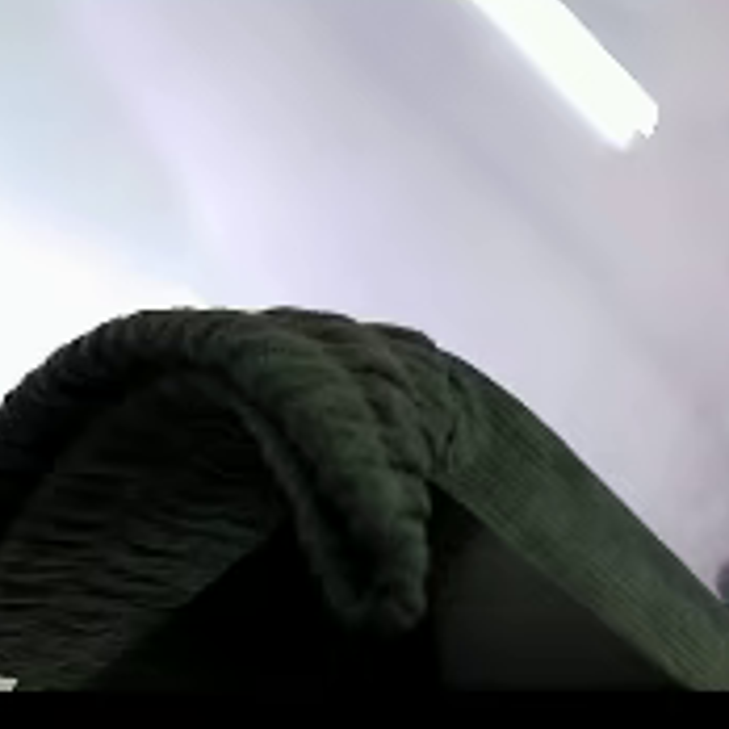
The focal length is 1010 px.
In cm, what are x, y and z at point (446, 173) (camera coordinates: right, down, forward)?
(5.3, -12.3, 64.7)

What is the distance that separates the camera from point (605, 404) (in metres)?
0.686

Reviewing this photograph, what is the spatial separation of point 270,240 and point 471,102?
0.623 feet

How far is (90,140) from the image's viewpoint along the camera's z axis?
52.4cm

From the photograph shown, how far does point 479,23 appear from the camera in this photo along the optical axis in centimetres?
68.4

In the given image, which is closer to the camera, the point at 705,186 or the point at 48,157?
the point at 48,157

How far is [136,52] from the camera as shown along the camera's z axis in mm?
546

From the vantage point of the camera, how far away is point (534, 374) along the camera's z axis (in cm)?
65.7

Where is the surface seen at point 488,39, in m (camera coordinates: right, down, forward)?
(0.084, -0.222, 0.686)

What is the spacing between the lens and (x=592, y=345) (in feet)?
2.261

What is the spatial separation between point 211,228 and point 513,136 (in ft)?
0.788

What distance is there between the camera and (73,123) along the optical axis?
0.520 m

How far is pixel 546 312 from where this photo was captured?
672 millimetres

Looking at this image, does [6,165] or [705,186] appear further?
[705,186]

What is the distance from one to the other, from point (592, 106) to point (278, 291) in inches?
11.96

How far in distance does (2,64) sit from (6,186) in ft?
0.210

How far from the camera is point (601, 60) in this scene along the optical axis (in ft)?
2.430

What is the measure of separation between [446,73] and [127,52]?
219mm

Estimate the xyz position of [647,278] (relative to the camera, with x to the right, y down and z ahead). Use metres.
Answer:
(0.205, -0.062, 0.729)

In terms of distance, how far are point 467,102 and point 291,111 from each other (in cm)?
13.6

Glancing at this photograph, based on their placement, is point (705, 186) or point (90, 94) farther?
point (705, 186)
